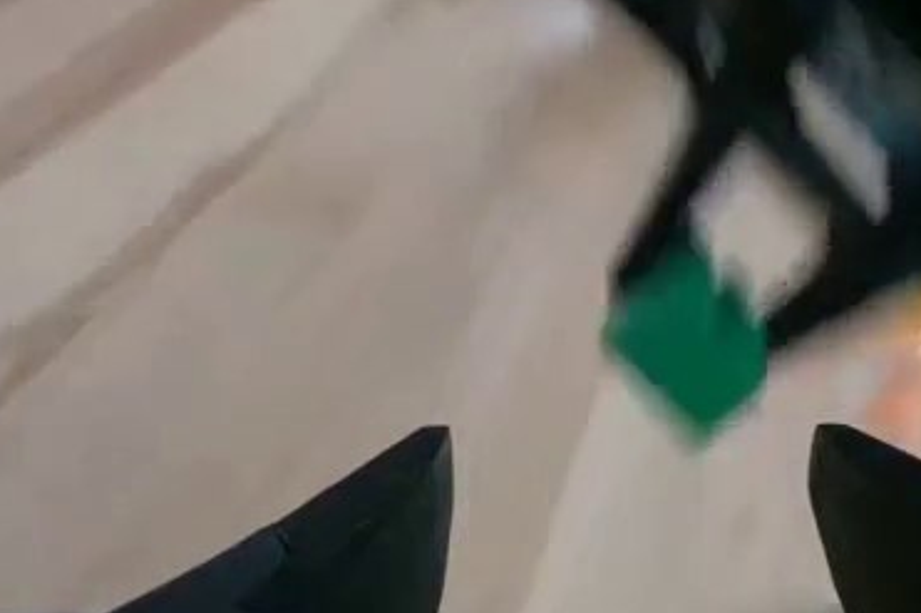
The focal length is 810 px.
From the end effector fingertips to the green block it is 2.3 inches.
